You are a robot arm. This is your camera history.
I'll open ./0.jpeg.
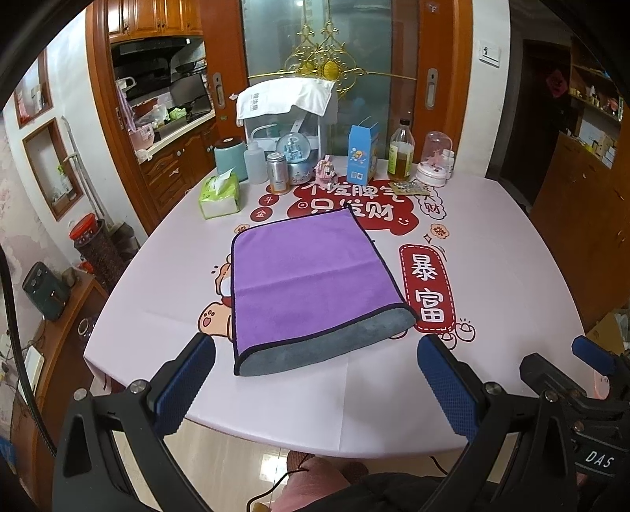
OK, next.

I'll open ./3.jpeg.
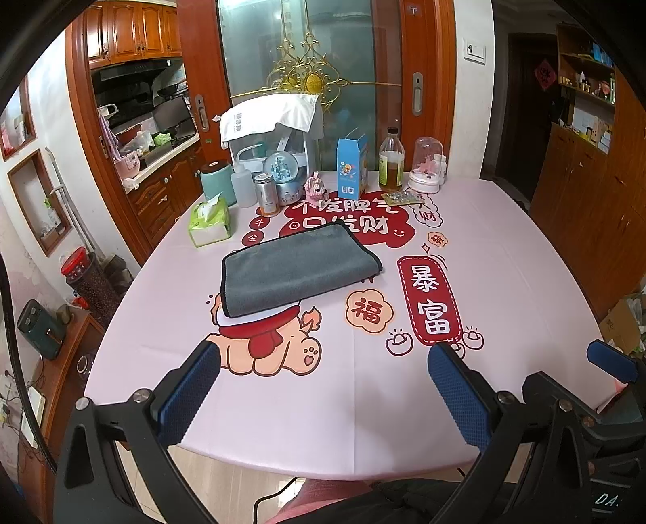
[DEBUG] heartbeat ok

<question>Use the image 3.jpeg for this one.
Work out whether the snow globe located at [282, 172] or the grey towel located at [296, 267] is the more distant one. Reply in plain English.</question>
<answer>Seen from the camera, of the snow globe located at [282, 172] and the grey towel located at [296, 267] the further one is the snow globe.</answer>
